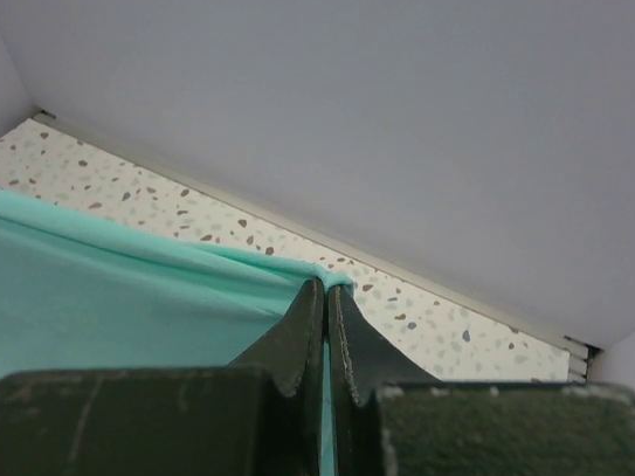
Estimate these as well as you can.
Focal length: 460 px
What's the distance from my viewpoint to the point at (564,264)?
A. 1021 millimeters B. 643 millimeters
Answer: B. 643 millimeters
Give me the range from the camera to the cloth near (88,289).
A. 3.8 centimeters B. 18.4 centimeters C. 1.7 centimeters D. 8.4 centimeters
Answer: B. 18.4 centimeters
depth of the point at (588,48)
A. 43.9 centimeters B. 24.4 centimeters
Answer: A. 43.9 centimeters
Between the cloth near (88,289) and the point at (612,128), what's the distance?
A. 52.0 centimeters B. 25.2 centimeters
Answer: A. 52.0 centimeters
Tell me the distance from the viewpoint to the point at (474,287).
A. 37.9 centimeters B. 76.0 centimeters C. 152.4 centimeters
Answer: B. 76.0 centimeters
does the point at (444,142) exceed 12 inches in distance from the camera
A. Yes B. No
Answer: A. Yes
